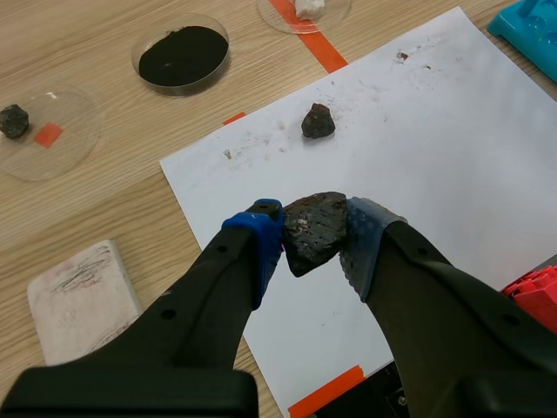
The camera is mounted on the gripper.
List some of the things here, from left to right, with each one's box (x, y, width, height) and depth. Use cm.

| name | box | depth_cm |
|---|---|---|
| petri dish | [0, 89, 101, 92] | 28.8 |
| black plastic part | [0, 227, 258, 191] | 6.7 |
| orange tape | [34, 123, 29, 25] | 28.7 |
| petri dish | [131, 14, 100, 84] | 30.2 |
| black powder | [138, 26, 91, 69] | 30.6 |
| white paper sheet | [161, 8, 396, 408] | 26.5 |
| blue plastic object | [222, 199, 63, 110] | 11.8 |
| orange tape | [269, 0, 79, 73] | 30.6 |
| orange tape | [288, 366, 77, 52] | 20.3 |
| blue plastic object | [340, 198, 66, 104] | 11.3 |
| black plastic part | [366, 222, 191, 196] | 8.3 |
| red plastic part | [502, 266, 55, 68] | 19.8 |

